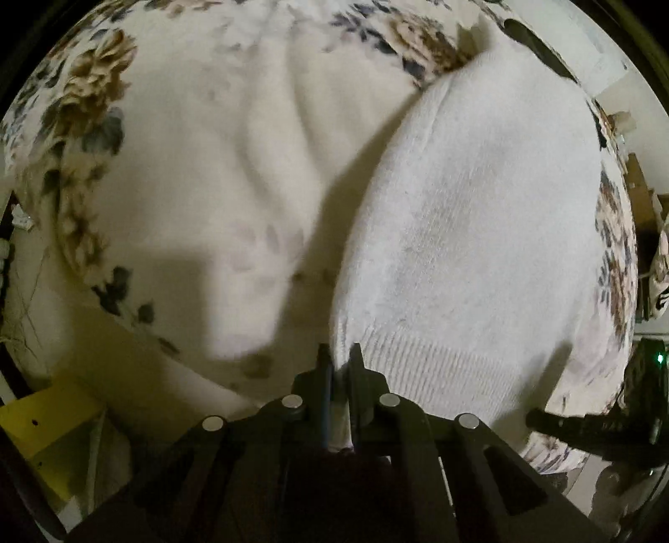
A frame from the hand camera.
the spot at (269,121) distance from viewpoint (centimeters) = 12
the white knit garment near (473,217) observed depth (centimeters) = 13
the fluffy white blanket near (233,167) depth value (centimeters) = 12
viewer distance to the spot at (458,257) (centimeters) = 13
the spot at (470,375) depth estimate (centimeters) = 14
